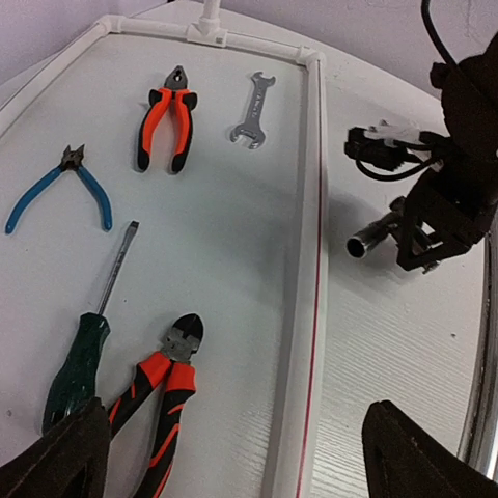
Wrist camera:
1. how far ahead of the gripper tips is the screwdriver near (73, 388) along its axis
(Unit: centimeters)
Around 7.9 centimeters forward.
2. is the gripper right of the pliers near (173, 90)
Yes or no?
yes
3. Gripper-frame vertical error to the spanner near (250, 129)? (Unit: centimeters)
The up/down move of the end effector in its own frame that lines it up with the spanner near (250, 129) is 3.7 centimeters up.
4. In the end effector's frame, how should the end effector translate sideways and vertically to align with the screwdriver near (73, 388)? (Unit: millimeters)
Aligning the claw with the screwdriver near (73, 388) in the end effector's frame takes 109 millimeters to the left and 84 millimeters down.
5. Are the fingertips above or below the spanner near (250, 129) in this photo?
The fingertips appear below the spanner near (250, 129) in the photo.
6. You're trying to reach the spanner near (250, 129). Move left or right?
Confirmed: right.
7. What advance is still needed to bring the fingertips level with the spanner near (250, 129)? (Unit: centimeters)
Roughly 36.9 centimeters.
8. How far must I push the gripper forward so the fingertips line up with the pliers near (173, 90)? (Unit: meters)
Close to 0.384 meters.
